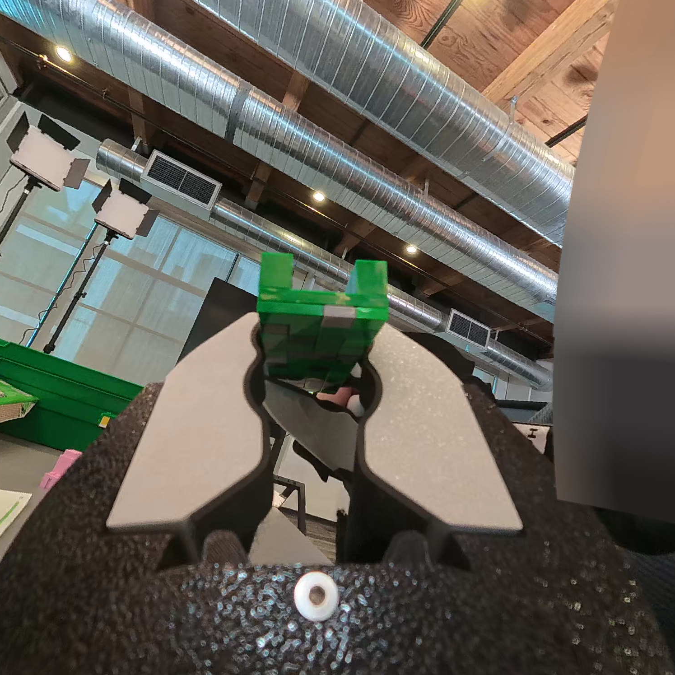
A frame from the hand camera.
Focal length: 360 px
1. What is the distance between the camera and the green lego build at (322,309)?
In camera coordinates, the green lego build at (322,309) has a depth of 0.09 m.
2. Guess how far the green bin at (67,393) is from the lens.
The green bin at (67,393) appears at a camera distance of 0.53 m.
3. Determine whether the surface at (501,175) is positioned at a distance of less than 1 m from the camera.
Nope
4. What's the distance from my viewpoint to the surface at (524,104)?
The estimated depth of the surface at (524,104) from the camera is 2.66 m.
5. From where this photo was taken, how far away is the surface at (146,332)?
The z-distance from the camera to the surface at (146,332) is 4.00 m.
